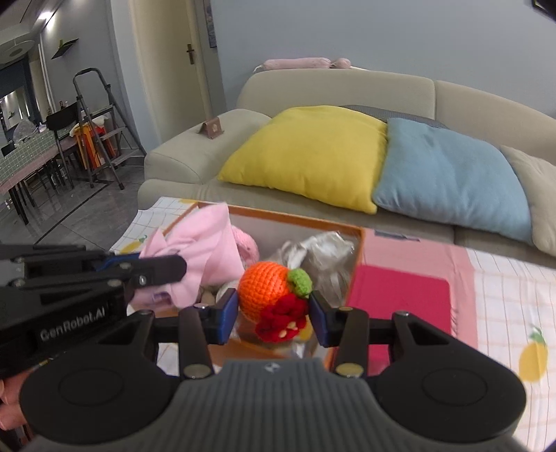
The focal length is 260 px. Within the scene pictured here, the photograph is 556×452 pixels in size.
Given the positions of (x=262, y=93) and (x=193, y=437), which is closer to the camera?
(x=193, y=437)

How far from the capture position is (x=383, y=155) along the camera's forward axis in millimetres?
602

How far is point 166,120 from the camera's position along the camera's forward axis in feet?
7.427

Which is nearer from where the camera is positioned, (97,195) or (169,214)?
(169,214)

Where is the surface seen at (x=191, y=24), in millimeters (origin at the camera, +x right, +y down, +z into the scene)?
(-900, -2294, 2049)

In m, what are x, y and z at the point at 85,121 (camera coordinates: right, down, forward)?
(-1.624, -0.973, 1.652)

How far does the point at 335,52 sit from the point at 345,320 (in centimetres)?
140.3

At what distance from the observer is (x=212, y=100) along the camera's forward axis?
2.662m

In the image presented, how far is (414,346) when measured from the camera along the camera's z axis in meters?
0.063

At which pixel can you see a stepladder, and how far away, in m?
(101, 121), 1.903 m

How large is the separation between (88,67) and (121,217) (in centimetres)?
178.8

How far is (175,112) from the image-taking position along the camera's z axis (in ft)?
7.694

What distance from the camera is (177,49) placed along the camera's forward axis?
2.083m

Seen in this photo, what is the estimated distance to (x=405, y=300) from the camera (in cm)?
24.7

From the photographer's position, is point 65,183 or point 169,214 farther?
point 65,183

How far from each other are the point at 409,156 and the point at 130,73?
2.266 metres

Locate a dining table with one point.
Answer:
(31,156)

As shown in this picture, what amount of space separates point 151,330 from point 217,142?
93.5 cm

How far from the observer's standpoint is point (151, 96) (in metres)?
1.995
